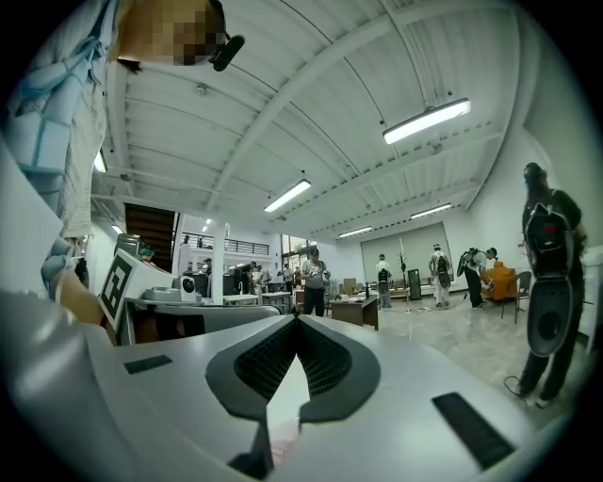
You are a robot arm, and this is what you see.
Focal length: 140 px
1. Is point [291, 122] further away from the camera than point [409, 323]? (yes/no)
No
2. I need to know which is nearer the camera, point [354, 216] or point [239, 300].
point [239, 300]
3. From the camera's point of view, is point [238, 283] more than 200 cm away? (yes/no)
Yes
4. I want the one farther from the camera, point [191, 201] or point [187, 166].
It's point [191, 201].
